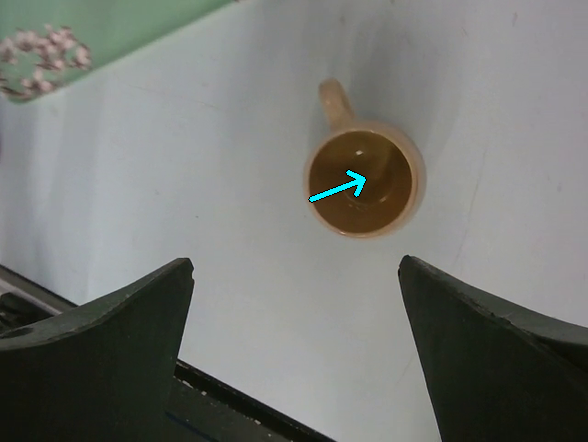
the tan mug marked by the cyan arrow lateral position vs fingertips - Right 0.065 metres.
